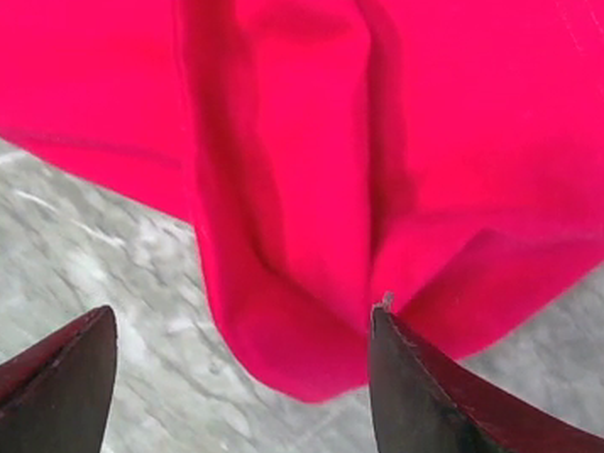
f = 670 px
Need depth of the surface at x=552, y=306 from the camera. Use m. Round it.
From the lens, the surface at x=552, y=306 is about 0.21 m away.
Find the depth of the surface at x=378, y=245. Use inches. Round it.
The surface at x=378, y=245 has a depth from the camera of 8 in.
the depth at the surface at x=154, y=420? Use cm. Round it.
The depth of the surface at x=154, y=420 is 26 cm.
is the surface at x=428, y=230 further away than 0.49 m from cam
Nope.
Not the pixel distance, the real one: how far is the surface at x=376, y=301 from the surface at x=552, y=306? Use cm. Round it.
The estimated distance from the surface at x=552, y=306 to the surface at x=376, y=301 is 6 cm.
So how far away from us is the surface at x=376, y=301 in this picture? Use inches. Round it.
In camera coordinates, the surface at x=376, y=301 has a depth of 8 in.
